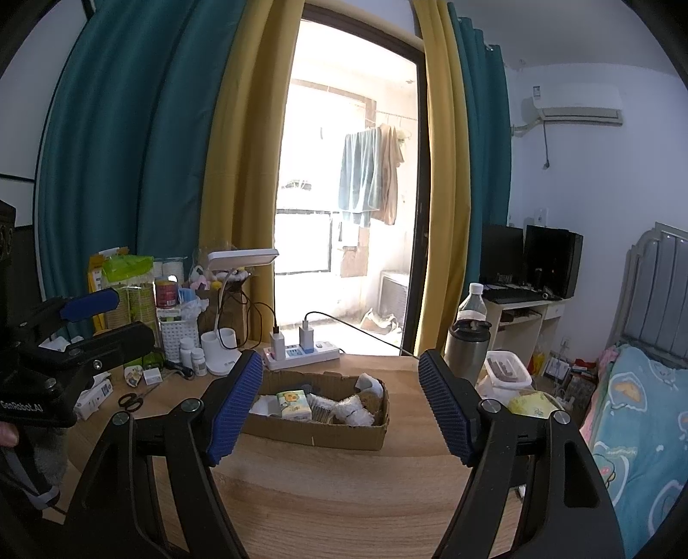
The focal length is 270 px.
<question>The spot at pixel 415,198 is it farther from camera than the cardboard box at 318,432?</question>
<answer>yes</answer>
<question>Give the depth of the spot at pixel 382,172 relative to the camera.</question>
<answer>1.69 m</answer>
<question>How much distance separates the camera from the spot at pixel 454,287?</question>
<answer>1.14 m</answer>
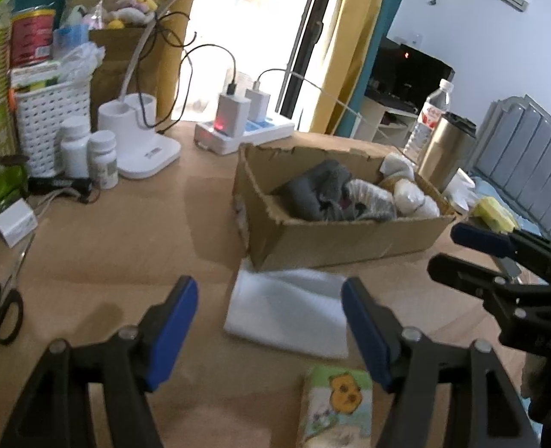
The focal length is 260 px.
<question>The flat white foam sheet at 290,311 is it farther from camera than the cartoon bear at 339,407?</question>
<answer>yes</answer>
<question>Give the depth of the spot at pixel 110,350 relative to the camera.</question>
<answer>0.06 m</answer>
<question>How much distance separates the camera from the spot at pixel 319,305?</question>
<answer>0.22 m</answer>
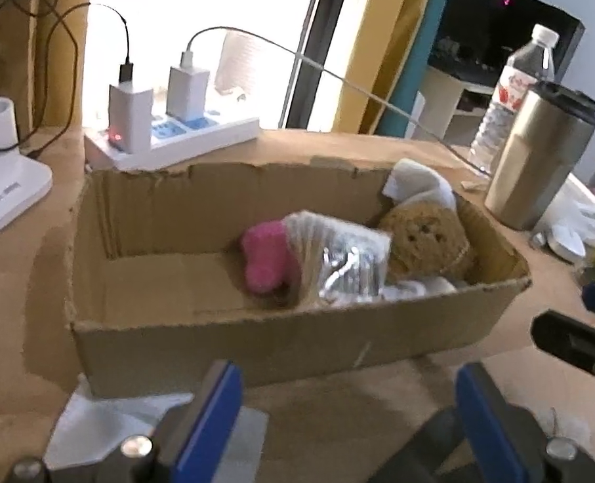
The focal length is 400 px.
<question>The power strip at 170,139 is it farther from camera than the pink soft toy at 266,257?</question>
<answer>yes</answer>
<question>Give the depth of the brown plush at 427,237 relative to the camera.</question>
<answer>0.27 m</answer>
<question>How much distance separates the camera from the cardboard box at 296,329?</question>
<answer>0.17 m</answer>
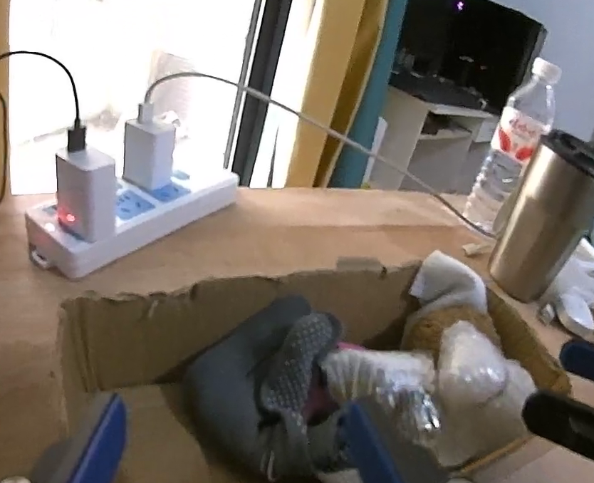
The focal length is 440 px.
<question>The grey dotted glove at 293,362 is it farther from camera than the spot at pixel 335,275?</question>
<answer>no</answer>
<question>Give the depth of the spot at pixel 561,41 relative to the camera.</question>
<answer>1.60 m</answer>
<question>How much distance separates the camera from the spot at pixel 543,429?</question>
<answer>0.14 m</answer>
